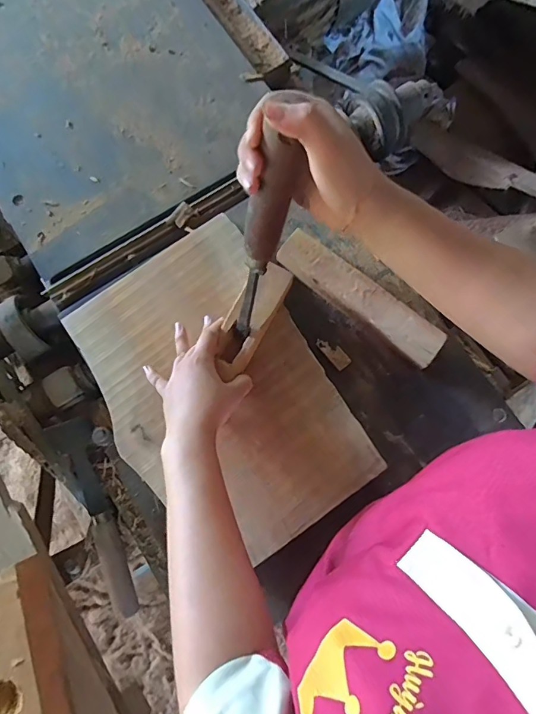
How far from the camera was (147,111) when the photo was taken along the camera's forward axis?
23.85 inches

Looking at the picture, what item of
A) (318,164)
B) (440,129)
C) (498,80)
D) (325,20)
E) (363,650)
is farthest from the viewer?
(498,80)

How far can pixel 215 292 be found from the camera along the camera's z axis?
20.51 inches

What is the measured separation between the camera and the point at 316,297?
1.803 ft

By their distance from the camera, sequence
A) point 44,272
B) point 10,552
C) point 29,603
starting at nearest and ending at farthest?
point 29,603 < point 10,552 < point 44,272

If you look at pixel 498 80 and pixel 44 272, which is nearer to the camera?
pixel 44 272

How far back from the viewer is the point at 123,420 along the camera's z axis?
0.50 m

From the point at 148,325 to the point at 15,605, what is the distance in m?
0.30

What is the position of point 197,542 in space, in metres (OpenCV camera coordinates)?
(-0.056, 0.148, 0.345)

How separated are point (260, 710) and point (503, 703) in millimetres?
144

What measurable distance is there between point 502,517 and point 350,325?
34.4 cm

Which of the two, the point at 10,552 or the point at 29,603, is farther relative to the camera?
the point at 10,552

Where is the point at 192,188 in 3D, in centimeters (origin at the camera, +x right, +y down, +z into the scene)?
(-10.1, -22.7, 58.3)

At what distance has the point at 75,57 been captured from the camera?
629 mm

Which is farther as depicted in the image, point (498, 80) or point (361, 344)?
point (498, 80)

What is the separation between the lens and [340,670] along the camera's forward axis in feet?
0.69

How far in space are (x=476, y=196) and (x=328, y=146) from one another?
103.1cm

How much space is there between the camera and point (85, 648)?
0.43 meters

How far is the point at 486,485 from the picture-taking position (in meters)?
0.24

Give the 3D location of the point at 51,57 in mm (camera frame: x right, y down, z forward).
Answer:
(-313, -434, 629)

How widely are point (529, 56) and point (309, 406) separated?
50.09 inches

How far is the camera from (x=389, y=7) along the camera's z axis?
1.09 metres

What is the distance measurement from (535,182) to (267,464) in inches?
38.44
